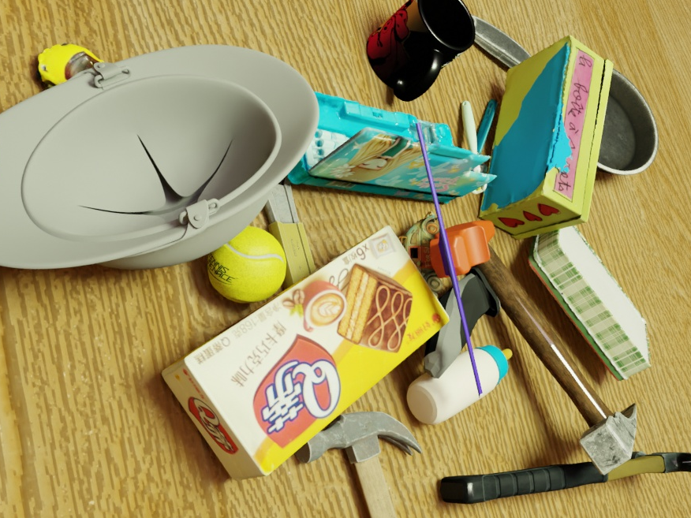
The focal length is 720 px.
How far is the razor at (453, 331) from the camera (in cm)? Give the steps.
Opposite edges: (493, 290), (424, 366)
Actual size across the view ~ 10.4 cm
Size in the image = sqrt((493 - 424)**2 + (366 - 290)**2) = 103 px
Distance from the camera = focal length * actual size / size in the image = 720 * 10.4 / 103 = 72.7 cm
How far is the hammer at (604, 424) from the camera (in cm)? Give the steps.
Opposite edges: (490, 248), (617, 466)
Actual size across the view ~ 29.1 cm
Size in the image = sqrt((617 - 490)**2 + (466 - 248)**2) = 252 px
Distance from the camera = focal length * actual size / size in the image = 720 * 29.1 / 252 = 83.1 cm
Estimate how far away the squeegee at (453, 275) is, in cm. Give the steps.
Opposite edges: (416, 123), (479, 395)
Actual size across the view ~ 27.8 cm
Size in the image = sqrt((479 - 416)**2 + (395 - 123)**2) = 279 px
Distance from the camera = focal length * actual size / size in the image = 720 * 27.8 / 279 = 71.7 cm
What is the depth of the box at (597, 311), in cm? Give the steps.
Opposite edges: (544, 234), (644, 369)
Actual size across the view ~ 21.0 cm
Size in the image = sqrt((644 - 544)**2 + (369 - 234)**2) = 168 px
Distance from the camera = focal length * actual size / size in the image = 720 * 21.0 / 168 = 90.0 cm
